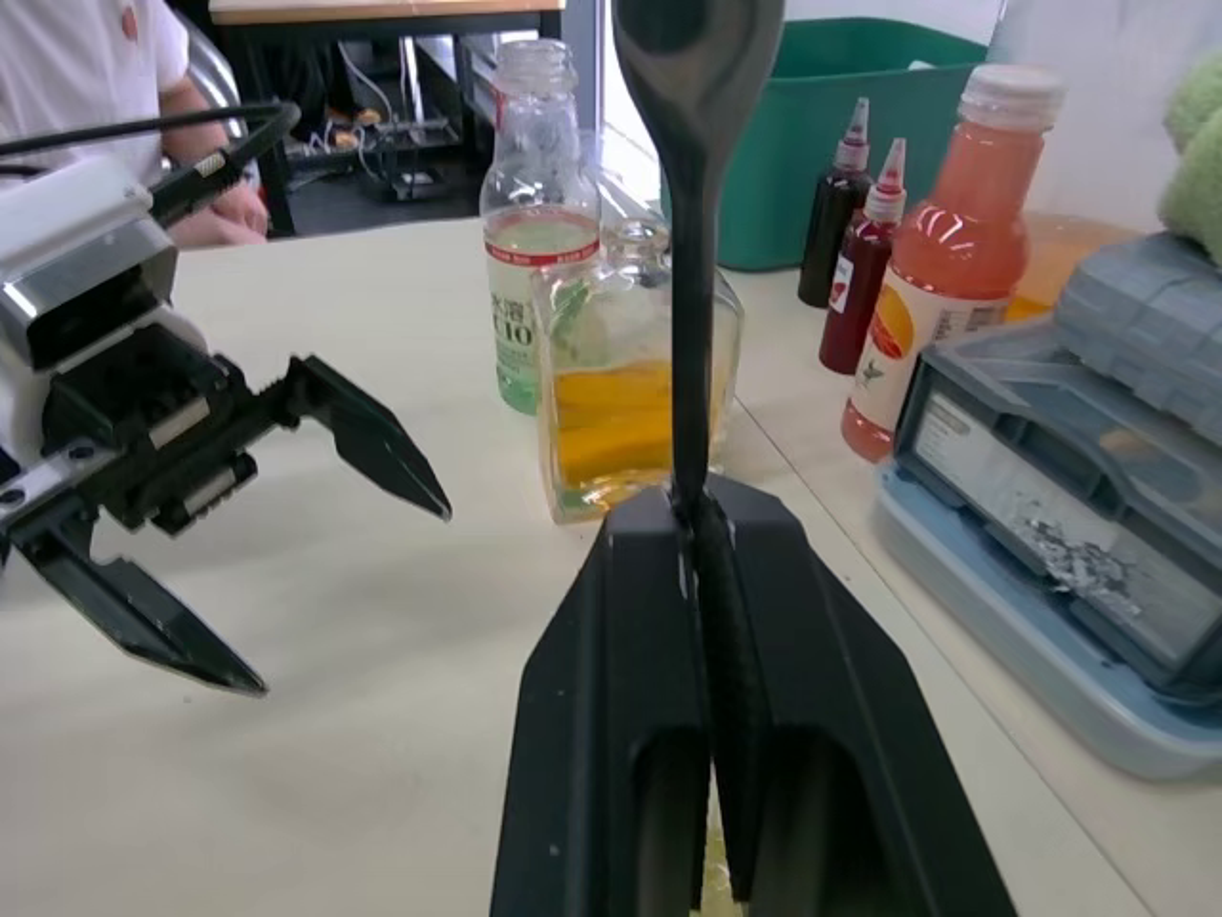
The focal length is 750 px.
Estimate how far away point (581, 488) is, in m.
0.371
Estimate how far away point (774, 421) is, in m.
0.456
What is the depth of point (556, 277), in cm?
33.7
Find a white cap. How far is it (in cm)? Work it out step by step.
Pixel: (1007, 96)
Endpoints: (964, 89), (1060, 105)
Apparent span = sqrt((1060 - 964)^2 + (105 - 89)^2) = 97 px
Actual span: about 4.0 cm
Distance from the camera = focal length * actual span / apparent span = 750 * 4.0 / 97 = 30.9 cm
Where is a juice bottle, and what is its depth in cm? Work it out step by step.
Pixel: (957, 268)
Endpoints: (869, 459), (1040, 69)
Apparent span = sqrt((1040 - 869)^2 + (459 - 69)^2) = 426 px
Actual span: about 20.0 cm
Distance from the camera = focal length * actual span / apparent span = 750 * 20.0 / 426 = 35.2 cm
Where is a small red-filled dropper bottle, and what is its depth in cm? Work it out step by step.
Pixel: (867, 239)
Endpoints: (830, 368), (899, 137)
Apparent span = sqrt((899 - 830)^2 + (368 - 137)^2) = 241 px
Actual span: about 14.3 cm
Distance from the camera = focal length * actual span / apparent span = 750 * 14.3 / 241 = 44.5 cm
